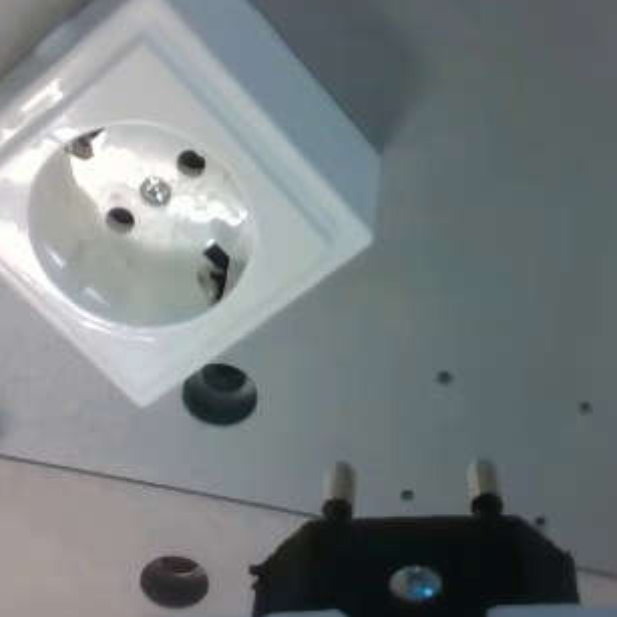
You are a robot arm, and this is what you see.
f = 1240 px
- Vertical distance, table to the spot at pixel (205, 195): 3.3cm.
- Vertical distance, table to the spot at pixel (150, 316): 4.7cm.
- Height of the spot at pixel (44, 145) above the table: 4.9cm.
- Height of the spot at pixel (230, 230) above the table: 3.6cm.
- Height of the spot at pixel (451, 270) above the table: 0.0cm.
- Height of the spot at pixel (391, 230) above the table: 0.0cm.
